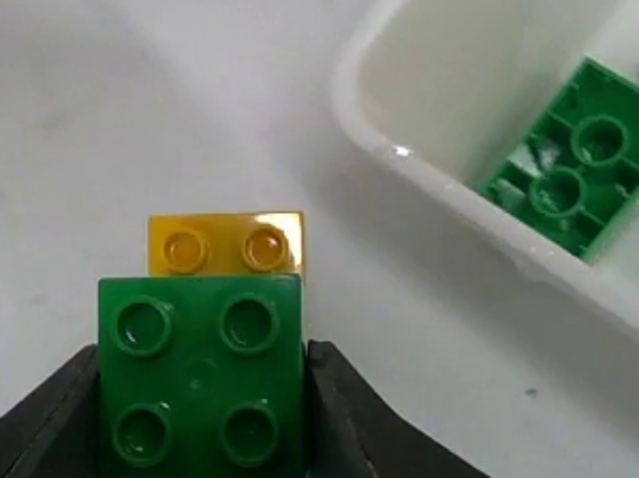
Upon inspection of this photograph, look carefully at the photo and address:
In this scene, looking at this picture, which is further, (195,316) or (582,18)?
(582,18)

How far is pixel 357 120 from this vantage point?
162 mm

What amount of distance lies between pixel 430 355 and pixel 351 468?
0.505 feet

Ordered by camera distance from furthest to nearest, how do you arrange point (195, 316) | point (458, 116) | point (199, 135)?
point (199, 135)
point (458, 116)
point (195, 316)

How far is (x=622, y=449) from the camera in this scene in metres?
0.22

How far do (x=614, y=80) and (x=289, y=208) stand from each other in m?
0.10

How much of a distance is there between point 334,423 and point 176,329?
38 millimetres

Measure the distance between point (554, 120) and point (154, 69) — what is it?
0.14 meters

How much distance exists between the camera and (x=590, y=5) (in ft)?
0.74

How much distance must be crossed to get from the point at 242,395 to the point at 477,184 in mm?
131

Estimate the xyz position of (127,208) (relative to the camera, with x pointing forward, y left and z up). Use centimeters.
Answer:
(28.2, 6.5, 1.0)

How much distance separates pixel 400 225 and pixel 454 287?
0.02 metres

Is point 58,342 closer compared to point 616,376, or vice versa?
point 616,376

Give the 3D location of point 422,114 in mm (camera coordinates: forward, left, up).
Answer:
(188, -22, 27)

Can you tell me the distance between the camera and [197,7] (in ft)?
0.94

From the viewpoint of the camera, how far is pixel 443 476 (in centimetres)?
8.8

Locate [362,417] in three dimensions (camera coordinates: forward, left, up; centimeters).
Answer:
(10.7, -0.5, -2.2)

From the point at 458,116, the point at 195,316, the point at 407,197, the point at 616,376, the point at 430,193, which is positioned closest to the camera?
the point at 195,316

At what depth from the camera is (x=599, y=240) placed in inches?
8.33

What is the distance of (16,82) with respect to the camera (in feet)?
1.01

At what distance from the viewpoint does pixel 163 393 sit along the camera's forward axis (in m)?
0.13

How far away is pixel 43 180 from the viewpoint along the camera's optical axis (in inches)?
11.62

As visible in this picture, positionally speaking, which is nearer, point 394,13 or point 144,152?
point 394,13
